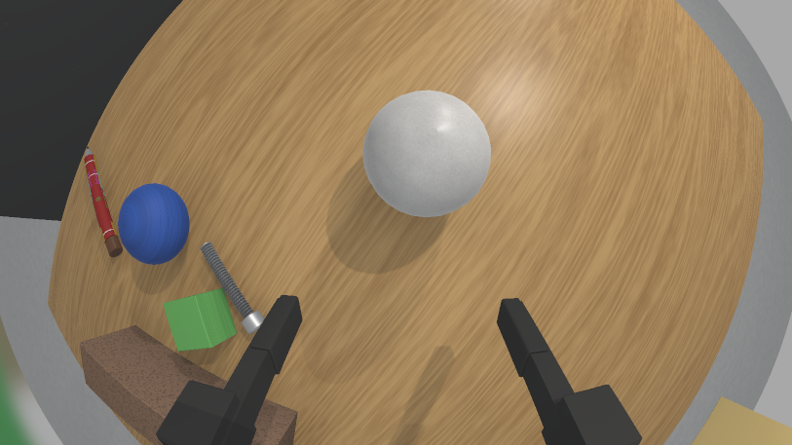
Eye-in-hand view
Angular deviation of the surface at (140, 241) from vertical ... 54 deg
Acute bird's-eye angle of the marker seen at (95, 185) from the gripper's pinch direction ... 50 deg
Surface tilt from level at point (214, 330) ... 90 deg
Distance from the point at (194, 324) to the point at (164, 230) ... 6.2 cm
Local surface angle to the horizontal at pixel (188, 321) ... 0 deg
